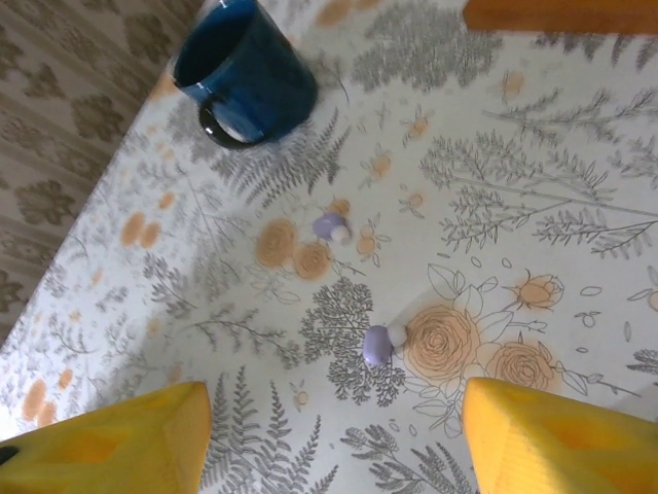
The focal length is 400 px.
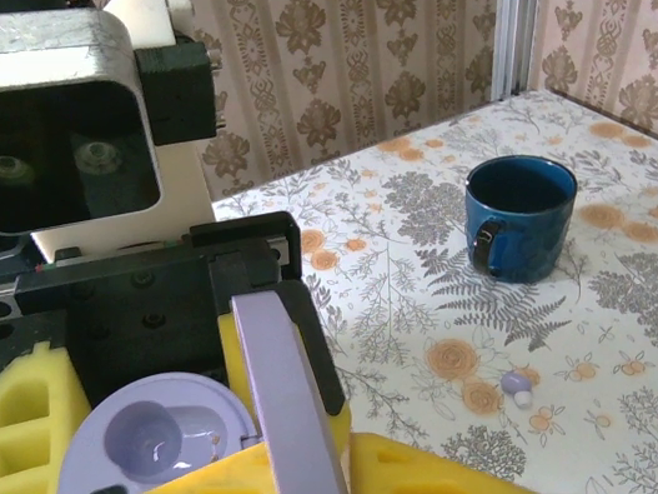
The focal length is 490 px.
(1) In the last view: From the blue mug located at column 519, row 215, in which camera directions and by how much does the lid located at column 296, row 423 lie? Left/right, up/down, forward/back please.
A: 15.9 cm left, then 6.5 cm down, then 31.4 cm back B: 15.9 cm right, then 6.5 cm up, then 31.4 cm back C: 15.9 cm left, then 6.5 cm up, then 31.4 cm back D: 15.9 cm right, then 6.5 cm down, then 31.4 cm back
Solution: A
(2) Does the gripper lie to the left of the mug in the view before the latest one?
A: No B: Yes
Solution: A
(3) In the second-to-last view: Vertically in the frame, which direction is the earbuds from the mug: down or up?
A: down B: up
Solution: A
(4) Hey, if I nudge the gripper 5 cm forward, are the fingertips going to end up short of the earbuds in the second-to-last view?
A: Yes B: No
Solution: A
